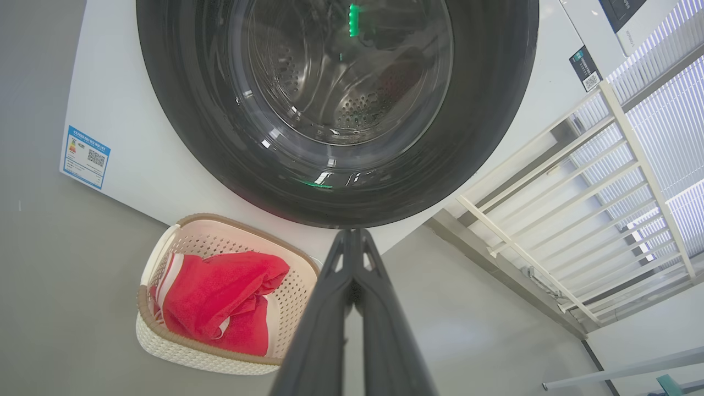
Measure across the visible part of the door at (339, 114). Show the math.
Physical size ≈ 48.4 cm
Edges: (165, 114), (515, 114)
Size in the image = 515 - 165 = 350 px
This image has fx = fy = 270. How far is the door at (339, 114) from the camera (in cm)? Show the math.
Distance = focal length × physical size / size in the image = 270 × 48.4 / 350 = 37.3 cm
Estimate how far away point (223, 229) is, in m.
0.515
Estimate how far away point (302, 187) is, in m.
0.450
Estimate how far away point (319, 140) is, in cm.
46.9
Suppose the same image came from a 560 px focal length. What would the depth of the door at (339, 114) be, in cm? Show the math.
Distance = focal length × physical size / size in the image = 560 × 48.4 / 350 = 77.4 cm
